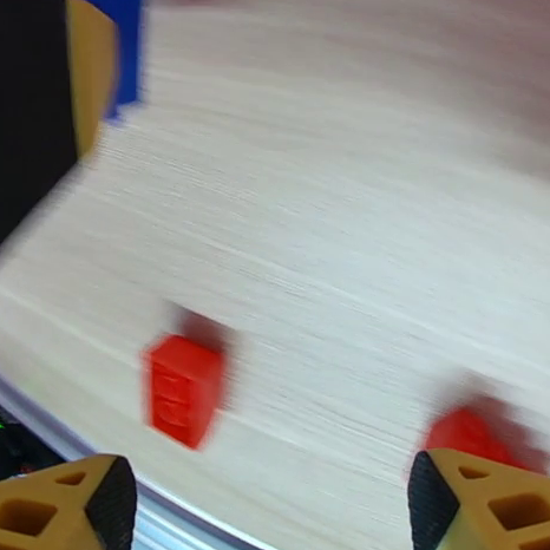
If the gripper drifted off the small red brick at pixel 184,390 and ended up over the blurry red brick at pixel 476,437, which way did it drift, right or left?
Answer: right
Suppose the small red brick at pixel 184,390 stays put and the blurry red brick at pixel 476,437 gets nudged toward it. Seen from the camera, does the blurry red brick at pixel 476,437 slide left or right?
Answer: left
